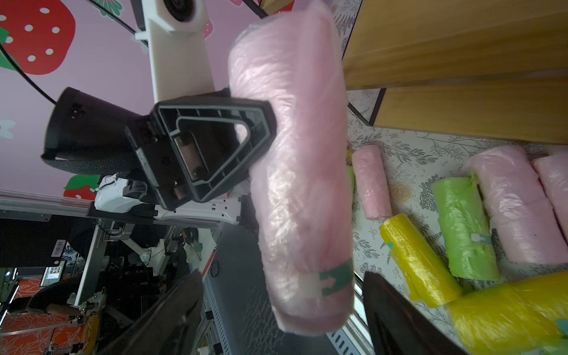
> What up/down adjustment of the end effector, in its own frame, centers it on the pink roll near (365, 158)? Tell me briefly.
It's 7.2 cm down in the gripper's frame.
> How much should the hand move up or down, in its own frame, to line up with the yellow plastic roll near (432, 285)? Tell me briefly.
The gripper should go 18.3 cm down.
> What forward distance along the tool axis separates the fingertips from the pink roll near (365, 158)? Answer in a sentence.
To be level with the pink roll near (365, 158), the gripper must still advance 32.8 cm.
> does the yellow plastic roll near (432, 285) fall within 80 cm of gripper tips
Yes.
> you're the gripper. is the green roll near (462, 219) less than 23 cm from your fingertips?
No.
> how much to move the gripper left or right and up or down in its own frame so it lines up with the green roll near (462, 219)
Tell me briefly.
Move 26.3 cm right and 9.7 cm down.
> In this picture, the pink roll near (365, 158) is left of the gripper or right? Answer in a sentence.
In this image, the pink roll near (365, 158) sits on the gripper's right.
